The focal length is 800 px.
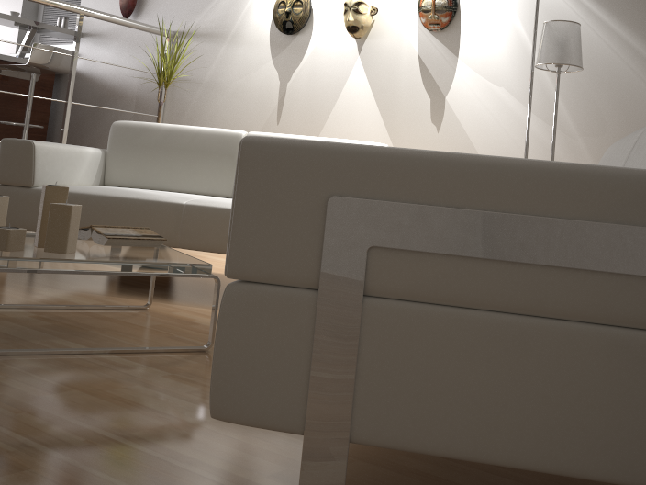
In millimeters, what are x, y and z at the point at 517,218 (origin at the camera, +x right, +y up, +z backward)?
(253, 31, -1047)

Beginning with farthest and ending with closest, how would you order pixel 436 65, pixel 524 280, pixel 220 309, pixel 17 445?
pixel 436 65 > pixel 17 445 > pixel 220 309 > pixel 524 280

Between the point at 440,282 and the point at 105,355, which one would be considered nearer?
the point at 440,282

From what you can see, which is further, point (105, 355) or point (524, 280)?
point (105, 355)

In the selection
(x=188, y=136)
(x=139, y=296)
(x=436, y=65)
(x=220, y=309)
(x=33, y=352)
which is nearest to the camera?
(x=220, y=309)

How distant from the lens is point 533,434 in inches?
41.8

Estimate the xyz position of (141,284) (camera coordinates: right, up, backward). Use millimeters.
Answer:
(-791, -173, -3662)

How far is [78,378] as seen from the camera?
2.04 m

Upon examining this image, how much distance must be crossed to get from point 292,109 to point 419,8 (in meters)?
1.09

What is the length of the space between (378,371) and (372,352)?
26 millimetres

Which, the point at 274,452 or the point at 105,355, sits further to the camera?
the point at 105,355

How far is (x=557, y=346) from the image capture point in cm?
105

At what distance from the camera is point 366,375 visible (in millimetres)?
1106

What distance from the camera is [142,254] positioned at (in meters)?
2.51

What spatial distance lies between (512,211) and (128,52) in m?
5.47

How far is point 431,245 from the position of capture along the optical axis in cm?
107

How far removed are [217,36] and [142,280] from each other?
2.32m

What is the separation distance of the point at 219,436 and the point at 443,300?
2.57ft

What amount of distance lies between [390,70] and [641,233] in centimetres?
372

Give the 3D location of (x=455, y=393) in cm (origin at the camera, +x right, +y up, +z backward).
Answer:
(17, -19, -108)

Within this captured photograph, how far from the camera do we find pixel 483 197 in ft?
3.48

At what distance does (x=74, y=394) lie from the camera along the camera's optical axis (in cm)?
191

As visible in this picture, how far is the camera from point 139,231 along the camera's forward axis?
2.78m
